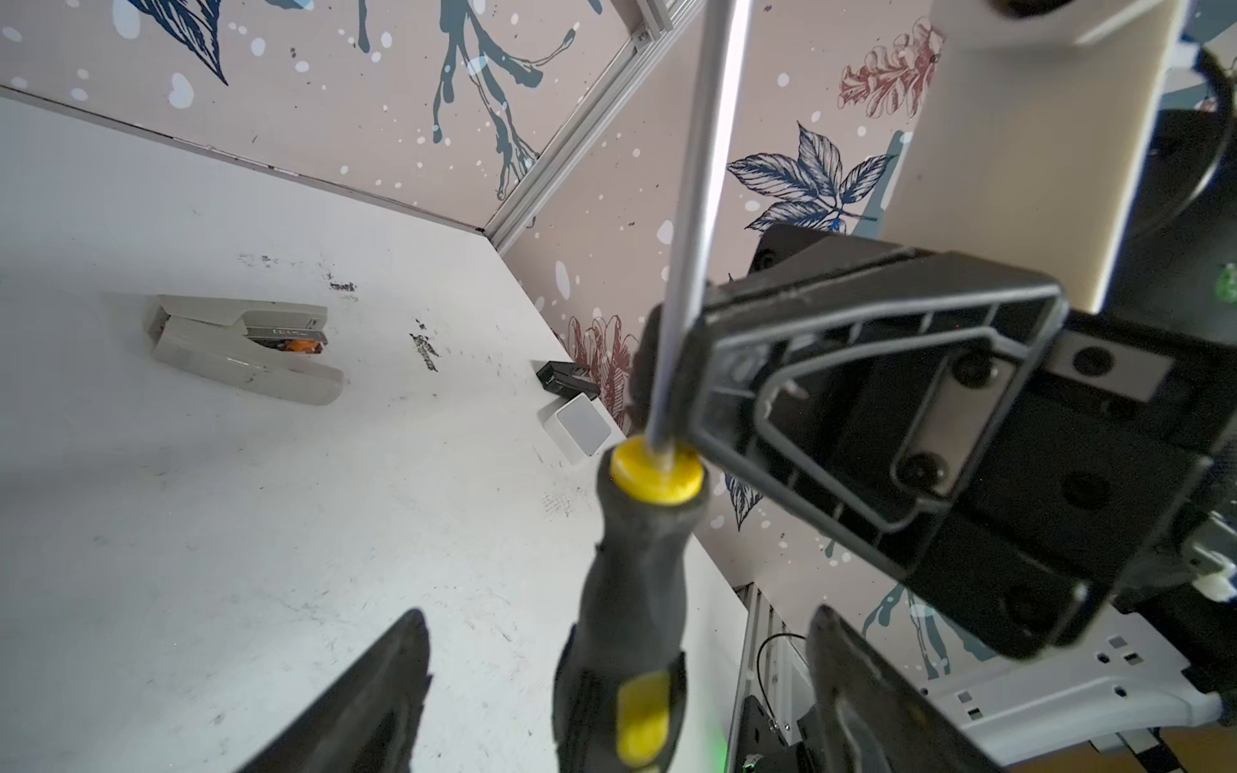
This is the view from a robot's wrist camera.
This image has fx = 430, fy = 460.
Input: I'd like the distance from the camera to the pale stapler at column 248, row 347. Give it in mm. Answer in a sentence.
Output: The pale stapler at column 248, row 347 is at a depth of 285 mm.
Input: the pale stapler at column 248, row 347 how wide
Give it in mm. Answer in a sentence.
Output: To fit around the pale stapler at column 248, row 347, the fingers should spread 59 mm.
